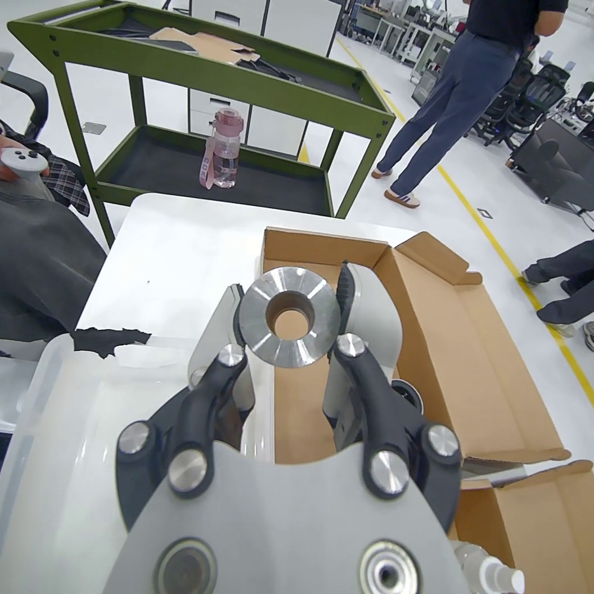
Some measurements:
Q: Who's closer to the camera, the green metal cart or the pink bottle?
A: green metal cart
Q: The pink bottle at [223, 148] to the green metal cart at [203, 73], how far (inches)? No need to be exact. Number only.
A: 11
Q: how wide the pink bottle is (inches)? No need to be exact. Number only.
A: 4
Q: What is the length of the pink bottle at its widest or tallest, whichever is longer (inches)? No need to be exact. Number only.
A: 9
